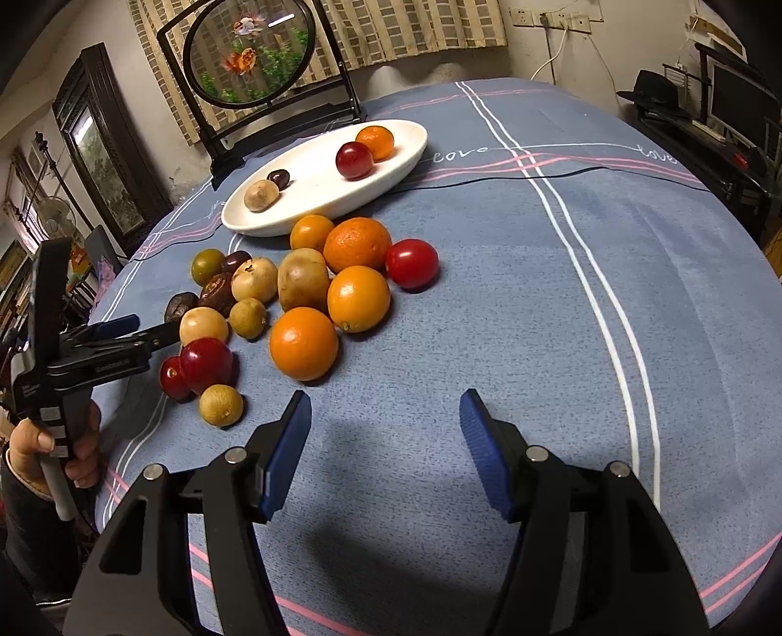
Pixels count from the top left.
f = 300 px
**Question:** The orange fruit at pixel (x=302, y=338) width?
a) 0.02 m b) 0.04 m c) 0.08 m d) 0.01 m
**Answer:** b) 0.04 m

**Question:** Who is nearer to the camera, the orange fruit at pixel (x=302, y=338) or the white plate?
a) the orange fruit b) the white plate
**Answer:** a) the orange fruit

